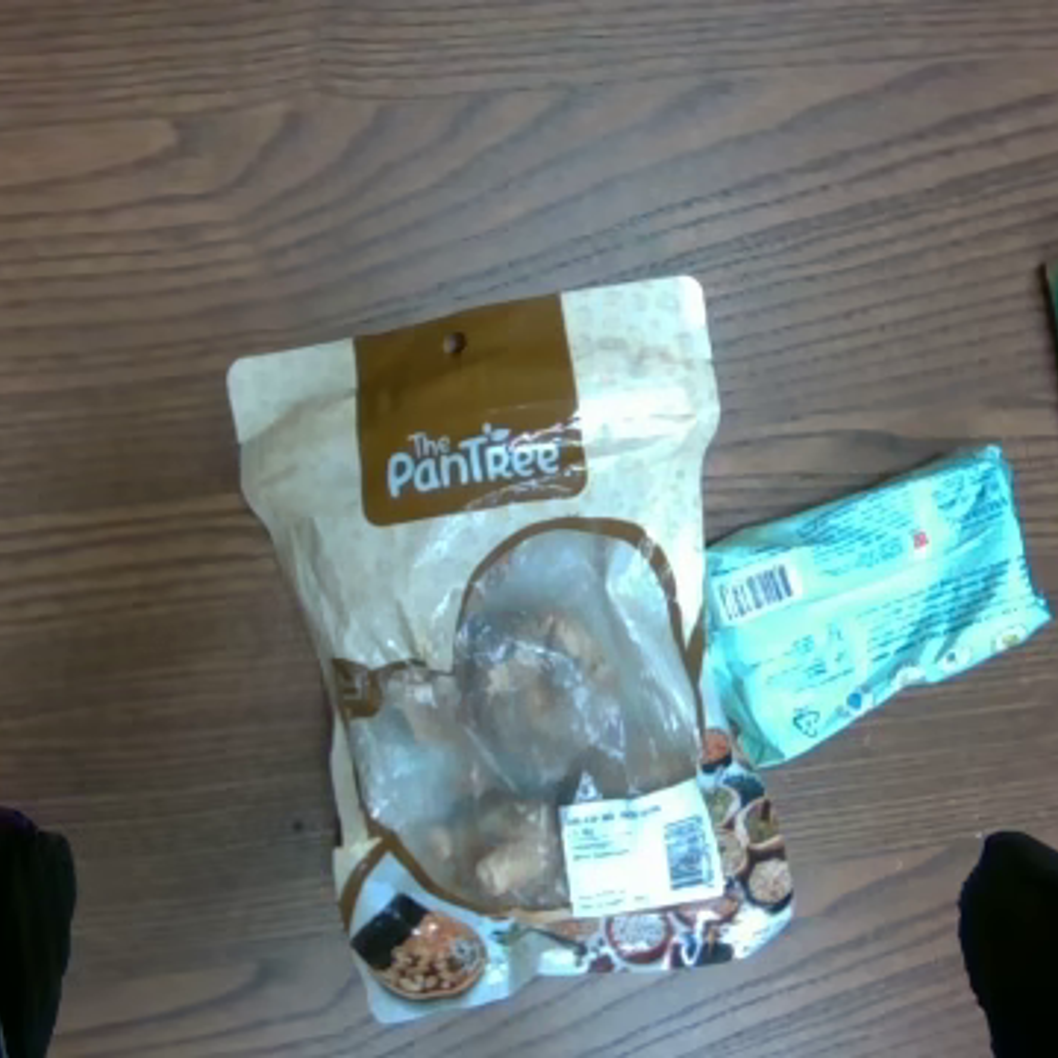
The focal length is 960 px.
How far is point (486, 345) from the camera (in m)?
0.299
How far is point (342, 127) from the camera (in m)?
0.314
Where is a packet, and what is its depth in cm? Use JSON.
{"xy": [471, 445], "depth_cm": 29.0}
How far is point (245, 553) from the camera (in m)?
0.320
